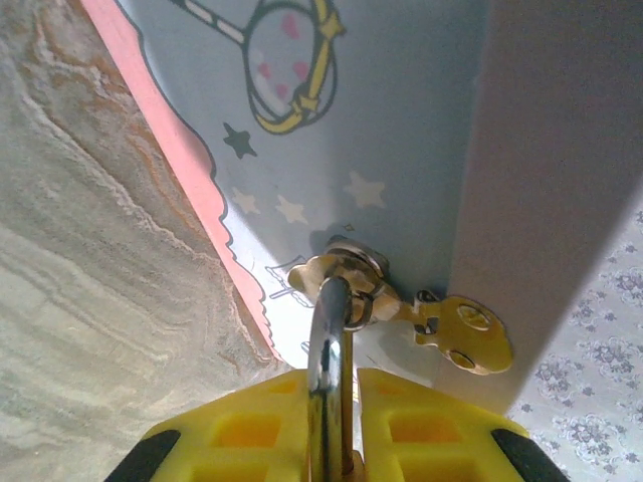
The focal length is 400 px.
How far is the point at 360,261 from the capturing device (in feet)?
0.240

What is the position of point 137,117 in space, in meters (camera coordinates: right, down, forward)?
(-0.035, -0.023, 0.072)

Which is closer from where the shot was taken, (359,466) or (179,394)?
(359,466)

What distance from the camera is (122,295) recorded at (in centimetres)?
8.1

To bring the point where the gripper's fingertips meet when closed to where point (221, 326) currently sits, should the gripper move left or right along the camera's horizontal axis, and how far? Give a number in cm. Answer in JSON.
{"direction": "left", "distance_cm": 3.2}

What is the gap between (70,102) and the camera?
61mm

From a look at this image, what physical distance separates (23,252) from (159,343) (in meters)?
0.041

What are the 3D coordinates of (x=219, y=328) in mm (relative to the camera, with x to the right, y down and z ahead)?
(-31, 25, 114)

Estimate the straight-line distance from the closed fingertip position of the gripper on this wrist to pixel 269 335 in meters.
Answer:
0.047

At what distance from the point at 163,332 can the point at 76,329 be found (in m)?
0.022

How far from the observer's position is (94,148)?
2.62 inches

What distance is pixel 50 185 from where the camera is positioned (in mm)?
63

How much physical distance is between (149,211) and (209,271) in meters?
0.027

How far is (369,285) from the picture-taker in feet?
0.246

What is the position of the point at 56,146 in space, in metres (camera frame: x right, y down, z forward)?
(-0.042, -0.015, 0.061)

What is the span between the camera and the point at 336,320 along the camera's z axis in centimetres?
6.8

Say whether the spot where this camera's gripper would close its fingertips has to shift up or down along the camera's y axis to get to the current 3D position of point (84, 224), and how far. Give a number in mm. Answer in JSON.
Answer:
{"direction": "up", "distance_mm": 38}

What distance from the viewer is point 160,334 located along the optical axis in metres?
0.094

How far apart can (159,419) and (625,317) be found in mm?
678

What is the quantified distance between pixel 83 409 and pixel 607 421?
0.659m

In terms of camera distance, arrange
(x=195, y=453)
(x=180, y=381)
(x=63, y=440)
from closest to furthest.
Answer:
(x=195, y=453) → (x=63, y=440) → (x=180, y=381)

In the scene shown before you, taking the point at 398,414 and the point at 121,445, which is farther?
the point at 121,445

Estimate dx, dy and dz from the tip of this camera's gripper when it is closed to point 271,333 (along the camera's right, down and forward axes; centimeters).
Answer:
(-2.0, -0.4, 4.0)

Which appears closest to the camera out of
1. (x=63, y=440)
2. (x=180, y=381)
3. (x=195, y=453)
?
(x=195, y=453)

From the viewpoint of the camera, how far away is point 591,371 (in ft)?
1.836

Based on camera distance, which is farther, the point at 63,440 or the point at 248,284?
the point at 248,284

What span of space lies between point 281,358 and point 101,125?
107mm
